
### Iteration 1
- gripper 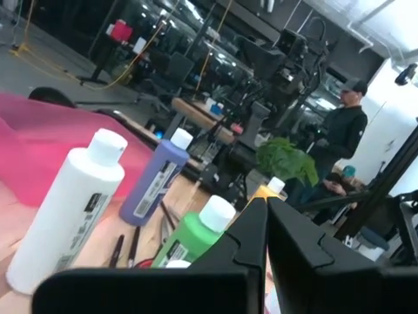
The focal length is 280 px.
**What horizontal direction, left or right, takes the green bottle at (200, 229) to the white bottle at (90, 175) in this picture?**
left

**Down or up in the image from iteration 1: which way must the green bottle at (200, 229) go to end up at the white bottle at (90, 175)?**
up


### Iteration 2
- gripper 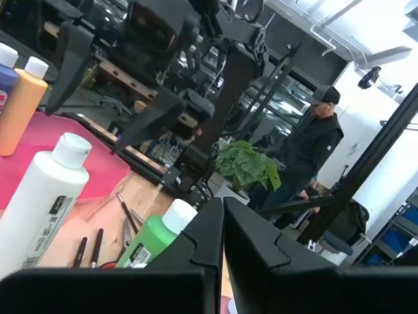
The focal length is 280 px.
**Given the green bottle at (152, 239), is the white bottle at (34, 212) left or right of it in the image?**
left

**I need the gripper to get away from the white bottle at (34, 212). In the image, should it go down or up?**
up

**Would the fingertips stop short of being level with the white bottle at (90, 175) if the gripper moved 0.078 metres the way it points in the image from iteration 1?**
Yes

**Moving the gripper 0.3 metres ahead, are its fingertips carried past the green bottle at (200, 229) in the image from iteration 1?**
Yes

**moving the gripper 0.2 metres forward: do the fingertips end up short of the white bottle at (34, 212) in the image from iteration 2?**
No

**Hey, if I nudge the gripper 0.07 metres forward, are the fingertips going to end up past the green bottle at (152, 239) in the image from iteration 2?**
No

